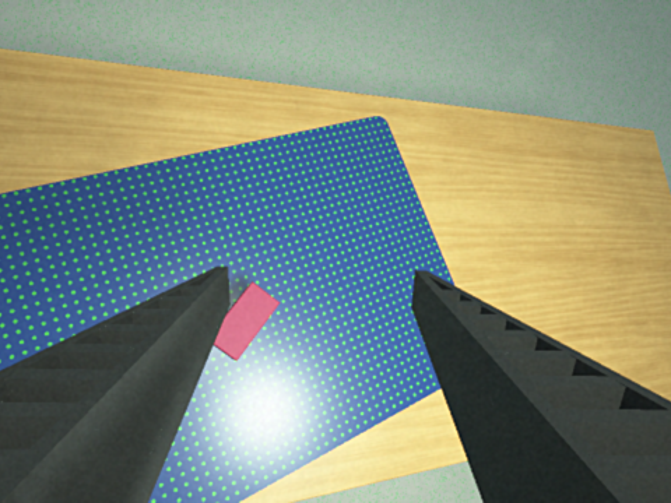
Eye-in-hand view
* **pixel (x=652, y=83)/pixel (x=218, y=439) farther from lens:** pixel (x=652, y=83)
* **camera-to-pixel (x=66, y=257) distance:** 425 millimetres
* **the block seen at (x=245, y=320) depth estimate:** 428 millimetres
